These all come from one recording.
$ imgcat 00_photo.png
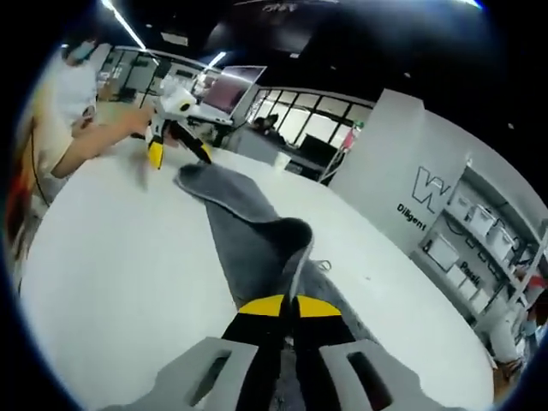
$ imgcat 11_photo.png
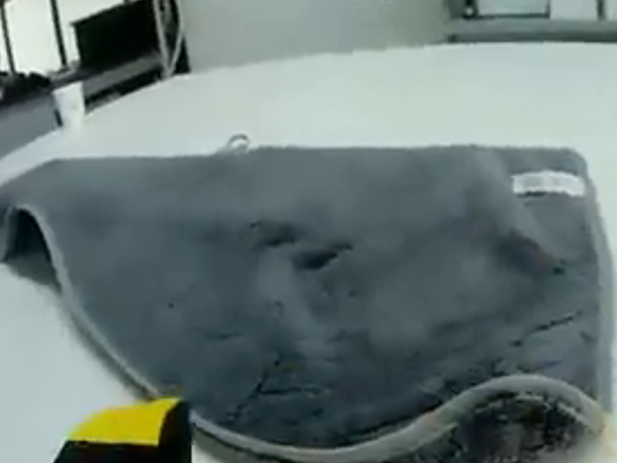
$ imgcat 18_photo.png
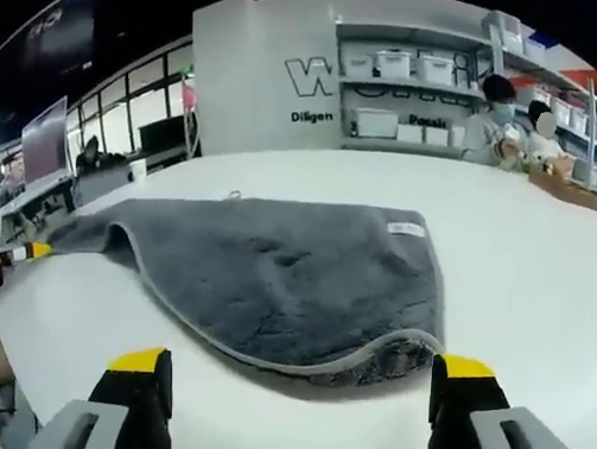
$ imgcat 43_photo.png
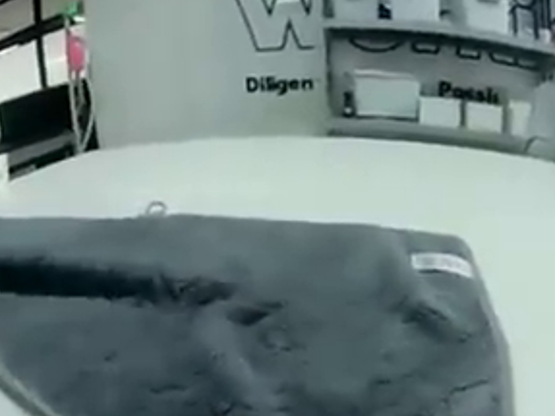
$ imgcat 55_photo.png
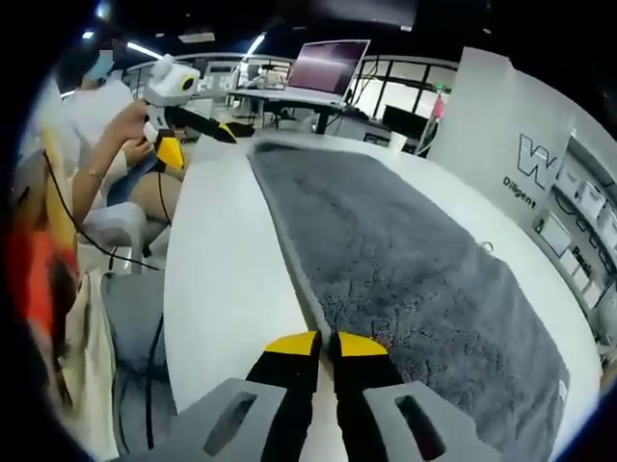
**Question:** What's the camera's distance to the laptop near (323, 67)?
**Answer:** Approx. 0.51 m

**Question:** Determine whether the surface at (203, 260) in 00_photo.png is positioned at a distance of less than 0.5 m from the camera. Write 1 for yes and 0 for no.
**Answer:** 1

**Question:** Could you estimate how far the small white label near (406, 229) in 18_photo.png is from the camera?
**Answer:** Approx. 0.32 m

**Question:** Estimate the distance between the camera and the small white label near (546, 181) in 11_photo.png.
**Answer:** Approx. 0.30 m

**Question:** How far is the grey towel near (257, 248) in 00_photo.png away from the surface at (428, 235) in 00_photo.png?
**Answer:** Approx. 2.48 m

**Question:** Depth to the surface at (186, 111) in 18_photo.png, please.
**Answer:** Approx. 2.51 m

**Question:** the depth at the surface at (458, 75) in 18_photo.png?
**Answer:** Approx. 1.98 m

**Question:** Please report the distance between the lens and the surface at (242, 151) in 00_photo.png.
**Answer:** Approx. 2.68 m

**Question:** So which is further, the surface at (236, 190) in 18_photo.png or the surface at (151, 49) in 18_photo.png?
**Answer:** The surface at (151, 49) in 18_photo.png

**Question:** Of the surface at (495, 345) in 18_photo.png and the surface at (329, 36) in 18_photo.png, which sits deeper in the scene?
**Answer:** The surface at (329, 36) in 18_photo.png

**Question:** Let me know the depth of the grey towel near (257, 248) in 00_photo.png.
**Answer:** Approx. 0.28 m

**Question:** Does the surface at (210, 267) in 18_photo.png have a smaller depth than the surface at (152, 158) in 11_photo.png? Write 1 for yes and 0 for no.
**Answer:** 1

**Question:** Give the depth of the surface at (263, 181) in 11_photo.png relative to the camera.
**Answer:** Approx. 0.39 m

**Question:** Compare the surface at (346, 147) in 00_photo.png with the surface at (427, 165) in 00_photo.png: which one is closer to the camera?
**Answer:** The surface at (427, 165) in 00_photo.png

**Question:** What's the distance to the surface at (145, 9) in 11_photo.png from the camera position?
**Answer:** Approx. 3.28 m

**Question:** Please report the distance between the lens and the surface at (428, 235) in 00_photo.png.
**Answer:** Approx. 1.81 m

